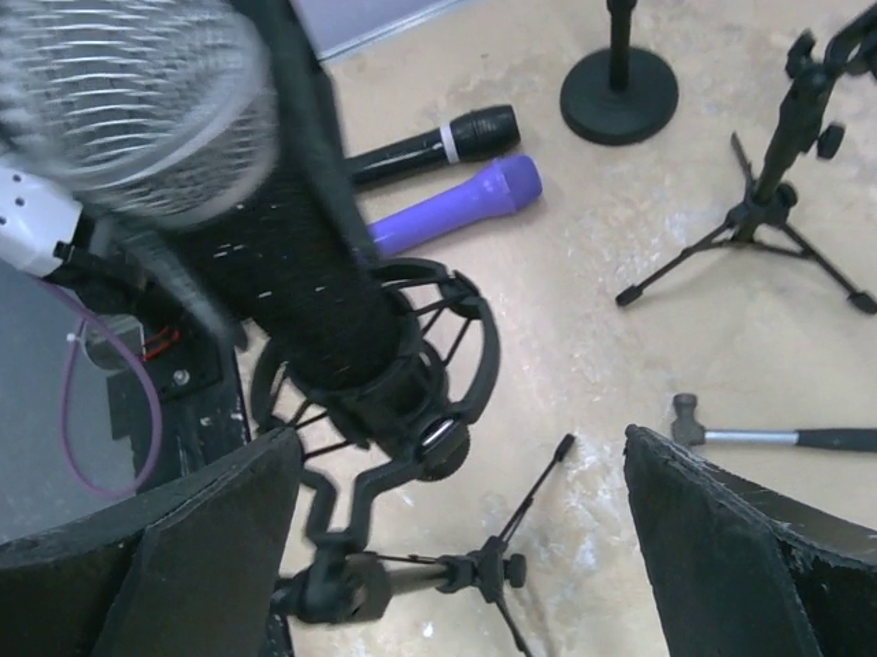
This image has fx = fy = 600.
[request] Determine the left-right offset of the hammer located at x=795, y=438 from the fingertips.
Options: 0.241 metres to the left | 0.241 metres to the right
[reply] 0.241 metres to the right
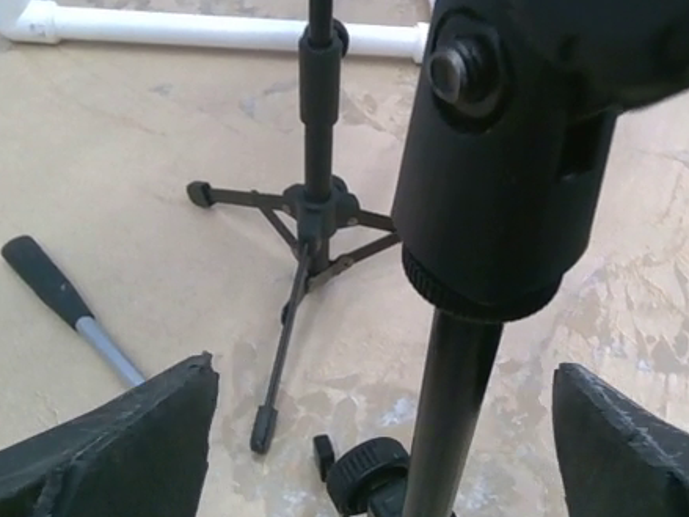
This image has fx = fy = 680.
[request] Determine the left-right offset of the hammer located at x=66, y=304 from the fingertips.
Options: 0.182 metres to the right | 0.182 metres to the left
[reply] 0.182 metres to the left
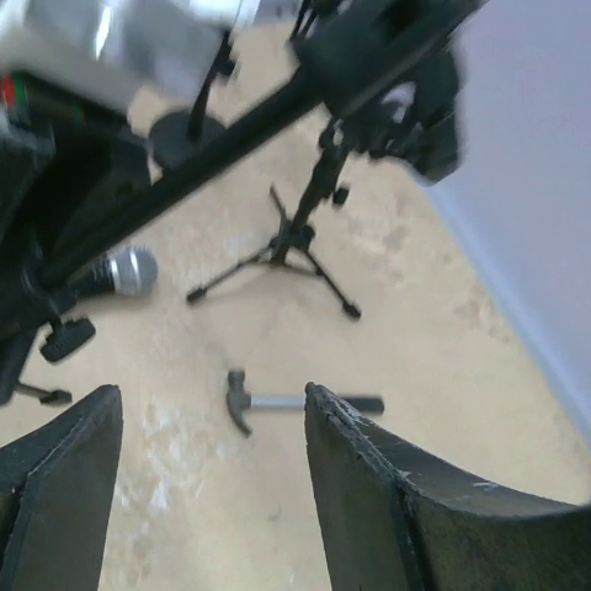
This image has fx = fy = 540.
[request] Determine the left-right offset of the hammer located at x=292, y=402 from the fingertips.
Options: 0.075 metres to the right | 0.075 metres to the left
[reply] 0.075 metres to the right
